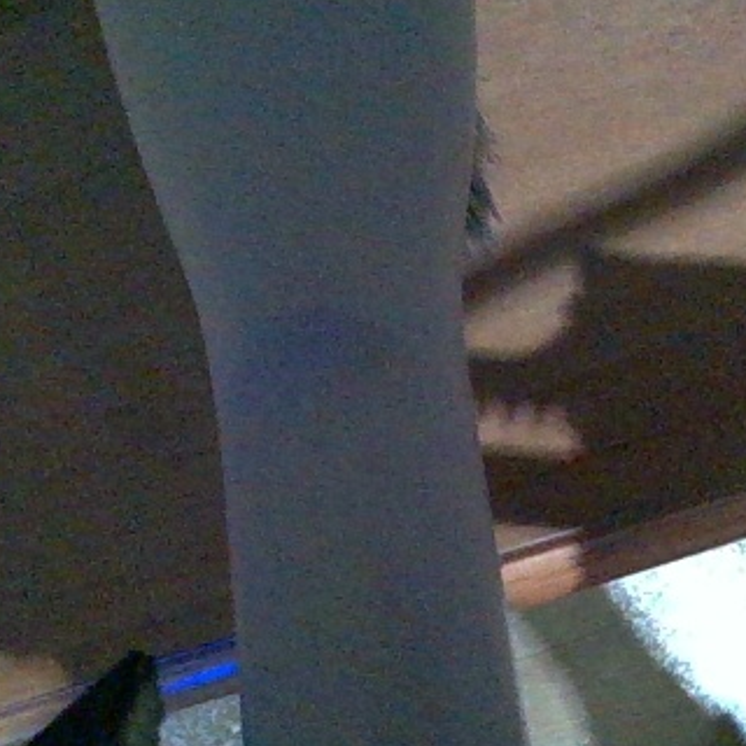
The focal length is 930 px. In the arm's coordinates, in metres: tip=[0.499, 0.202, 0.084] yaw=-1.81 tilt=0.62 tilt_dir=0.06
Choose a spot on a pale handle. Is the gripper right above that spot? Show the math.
Pale handle: at (360, 497)
Spot straight below the gripper: (453, 690)
Error right in the picture ~ -0.007 m
Error up in the picture ~ 0.020 m
Picture right, in the arm's axes = (cos(yaw), sin(yaw)) = (cos(-1.81), sin(-1.81)) = (-0.237, -0.972)
Picture up, in the arm's axes = (-sin(yaw), cos(yaw)) = (0.972, -0.237)
Move = error right * picture right + error up * picture up = -0.007 * (-0.237, -0.972) + 0.020 * (0.972, -0.237) = (0.021, 0.002) m
Goal = tip + move = (0.499, 0.202) + (0.021, 0.002) = (0.520, 0.204) m
Length of the move = sqrt(0.021**2 + 0.002**2) = 0.021 m
Lined up (within 0.02 m)? 0.021 >= 0.02, so no
